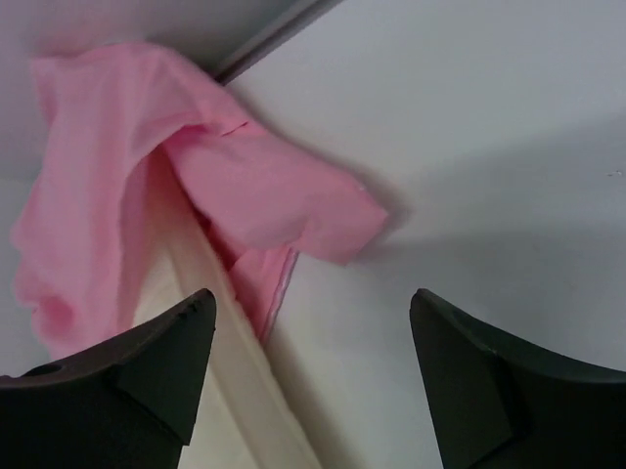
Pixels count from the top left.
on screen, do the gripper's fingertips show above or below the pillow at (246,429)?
above
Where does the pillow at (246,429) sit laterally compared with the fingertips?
left: 1.6 inches
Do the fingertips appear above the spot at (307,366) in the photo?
yes
